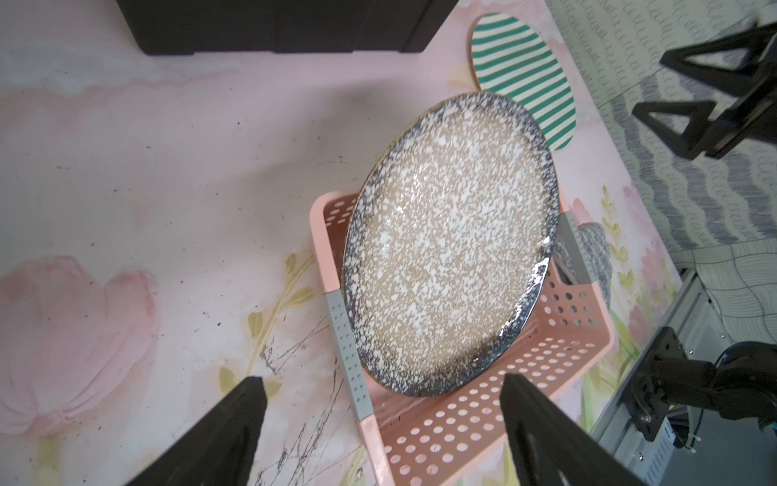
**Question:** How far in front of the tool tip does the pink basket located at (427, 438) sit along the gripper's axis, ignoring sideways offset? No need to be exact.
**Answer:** Around 0.07 m.

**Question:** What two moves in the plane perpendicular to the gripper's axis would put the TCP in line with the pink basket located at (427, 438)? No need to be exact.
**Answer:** Right 0.04 m / down 0.16 m.

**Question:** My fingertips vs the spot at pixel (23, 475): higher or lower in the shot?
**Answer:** Higher.

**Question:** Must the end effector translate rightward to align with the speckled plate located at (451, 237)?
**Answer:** Yes.

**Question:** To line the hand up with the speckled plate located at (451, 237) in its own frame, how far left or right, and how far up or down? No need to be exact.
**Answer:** Right 0.06 m / down 0.03 m.

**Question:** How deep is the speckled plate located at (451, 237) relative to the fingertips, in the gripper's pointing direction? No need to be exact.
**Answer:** Around 0.17 m.

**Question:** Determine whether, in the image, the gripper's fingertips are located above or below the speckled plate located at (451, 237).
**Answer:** Below.

